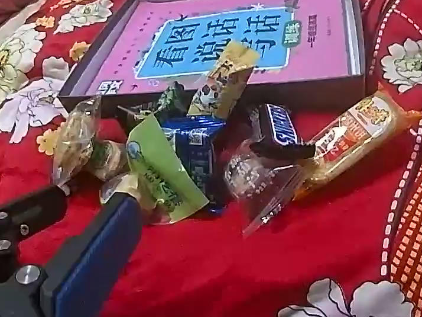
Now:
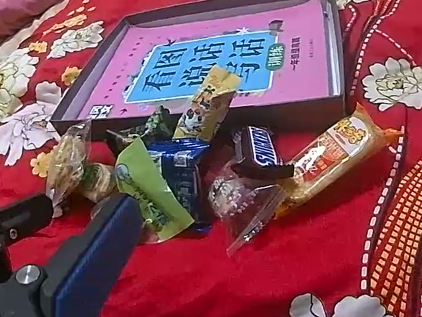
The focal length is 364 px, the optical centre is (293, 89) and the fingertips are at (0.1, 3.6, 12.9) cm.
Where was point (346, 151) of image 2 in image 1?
[368, 132]
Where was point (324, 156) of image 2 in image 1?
[345, 136]
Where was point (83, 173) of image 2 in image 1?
[92, 150]
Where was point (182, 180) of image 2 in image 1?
[197, 159]
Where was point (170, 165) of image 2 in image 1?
[185, 143]
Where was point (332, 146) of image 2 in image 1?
[354, 126]
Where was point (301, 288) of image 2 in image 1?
[320, 273]
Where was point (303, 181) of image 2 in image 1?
[324, 162]
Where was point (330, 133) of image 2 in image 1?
[352, 112]
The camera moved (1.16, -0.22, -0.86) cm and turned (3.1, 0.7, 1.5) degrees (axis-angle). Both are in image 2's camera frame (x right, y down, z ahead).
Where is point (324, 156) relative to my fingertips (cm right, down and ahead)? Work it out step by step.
In image 1: (345, 136)
Lens distortion: small
Without the rotation = (345, 136) rotated by (-3.1, -0.7, -1.5) degrees = (342, 155)
Shift in x = 342 - 324 = 18 px
Pixels from centre = 342 - 293 = 49 px
Depth = (focal length × move right - pixels from centre × move ahead) / shift = (364 × 1.16 - 49 × (-0.86)) / 18 = (422.24 - (-42.14)) / 18 = 464.38 / 18 = 25.8 cm
Right of the camera = (x - centre x) × depth / focal length = (324 - 293) × 25.8 / 364 = 2.2 cm
Down from the camera = (y - centre y) × depth / focal length = (156 - 89) × 25.8 / 364 = 4.7 cm
From the fingertips = (right, down, depth) - fingertips = (2.2, 4.7, 25.8) - (0.1, 3.6, 12.9) = (2.1, 1.1, 12.9) cm
Between the fingers? no
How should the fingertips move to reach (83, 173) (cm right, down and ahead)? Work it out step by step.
In image 1: (92, 150)
Lens distortion: too large to triangulate
Estimated depth ≈ 26.7 cm
Right of the camera ≈ -17.9 cm
Down from the camera ≈ 7.1 cm
From the fingertips = (right, down, depth) - fingertips = (-17.9, 7.1, 26.7) - (0.1, 3.6, 12.9) = (-18.0, 3.5, 13.8) cm
Between the fingers? no
